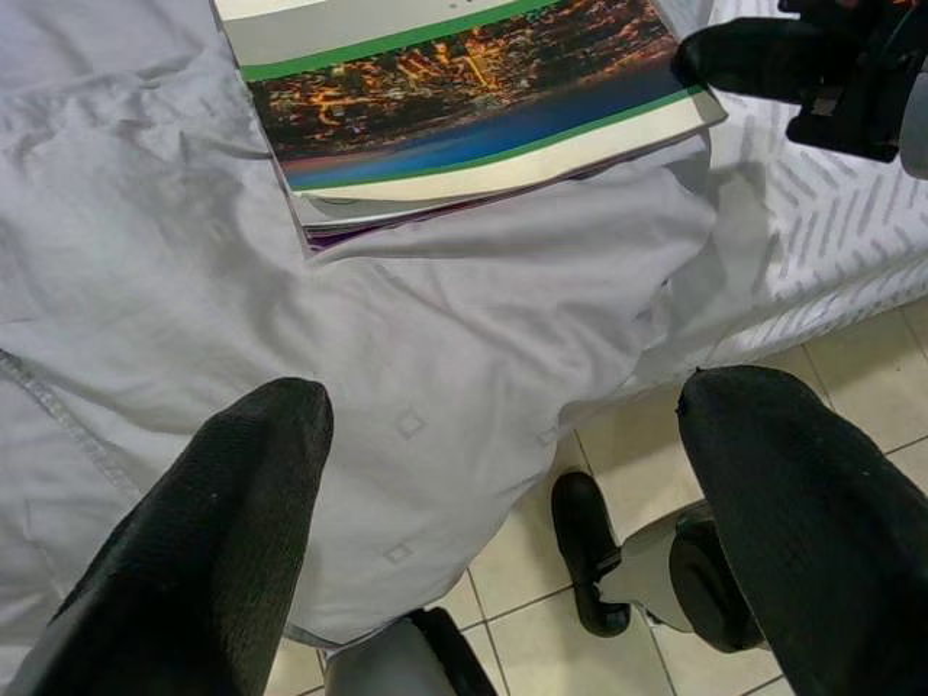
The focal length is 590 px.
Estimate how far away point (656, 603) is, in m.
0.50
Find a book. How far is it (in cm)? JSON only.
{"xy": [408, 109], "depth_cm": 26.6}
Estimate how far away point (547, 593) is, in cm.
72.7
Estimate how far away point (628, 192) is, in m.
0.27
